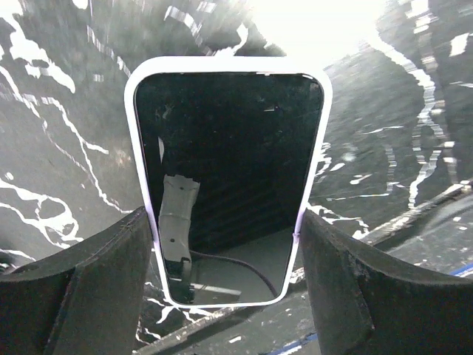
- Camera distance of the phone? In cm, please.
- Approximately 11.3 centimeters
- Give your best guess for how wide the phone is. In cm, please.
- Approximately 7.6 centimeters
